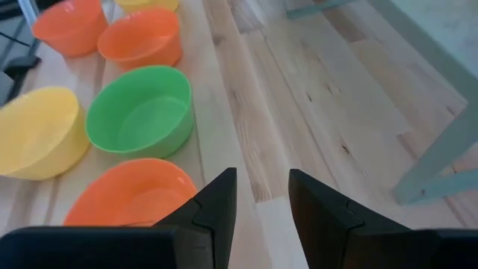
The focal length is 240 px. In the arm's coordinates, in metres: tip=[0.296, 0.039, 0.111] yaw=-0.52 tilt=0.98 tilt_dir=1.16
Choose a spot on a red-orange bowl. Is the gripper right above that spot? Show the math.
Red-orange bowl: pixel (131, 196)
Spot straight below the gripper: (274, 241)
Offset right in the image ≈ -0.137 m
Offset up in the image ≈ 0.044 m
Image right, in the arm's axes = (cos(yaw), sin(yaw)) = (cos(-0.52), sin(-0.52)) = (0.868, -0.497)
Image up, in the arm's axes = (-sin(yaw), cos(yaw)) = (0.497, 0.868)
Move = offset right × image right + offset up × image up = -0.137 × (0.868, -0.497) + 0.044 × (0.497, 0.868) = (-0.097, 0.106) m
Goal = tip + move = (0.296, 0.039) + (-0.097, 0.106) = (0.199, 0.145) m
Distance to move = √((-0.097)² + 0.106²) = 0.144 m
Lined up (within 0.02 m)? 0.144 ≥ 0.02, so no
